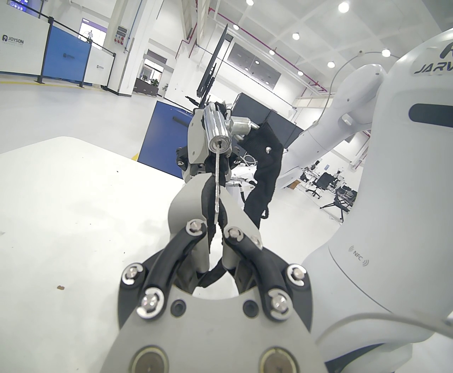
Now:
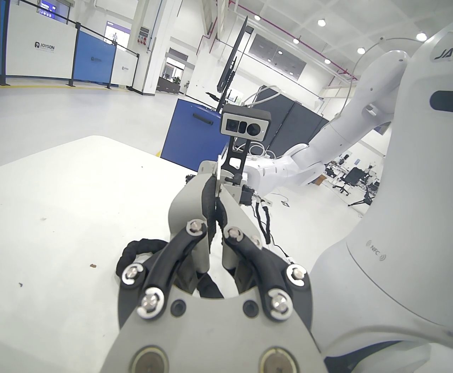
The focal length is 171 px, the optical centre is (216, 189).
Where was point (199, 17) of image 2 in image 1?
[178, 21]
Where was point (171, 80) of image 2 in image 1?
[149, 81]
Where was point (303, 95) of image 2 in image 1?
[278, 104]
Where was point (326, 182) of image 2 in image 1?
[299, 186]
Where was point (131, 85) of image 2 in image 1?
[106, 85]
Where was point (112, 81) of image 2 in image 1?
[85, 79]
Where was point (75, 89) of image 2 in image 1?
[45, 87]
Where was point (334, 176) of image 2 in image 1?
[307, 180]
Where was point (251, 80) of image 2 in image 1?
[230, 87]
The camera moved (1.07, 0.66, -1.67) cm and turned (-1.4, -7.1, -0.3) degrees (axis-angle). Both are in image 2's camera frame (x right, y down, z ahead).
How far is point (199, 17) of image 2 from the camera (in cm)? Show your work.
Same point in image 1: (178, 21)
Lens distortion: too large to triangulate
Depth by eye ≈ 545.1 cm
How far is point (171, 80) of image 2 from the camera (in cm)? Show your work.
Same point in image 1: (149, 81)
Lens distortion: small
Without the rotation = (149, 81) rotated by (1.4, 7.1, 0.3) degrees = (172, 79)
Shift in x = 172 − 171 = 1 px, too small to triangulate
Depth by eye ≈ 615.4 cm
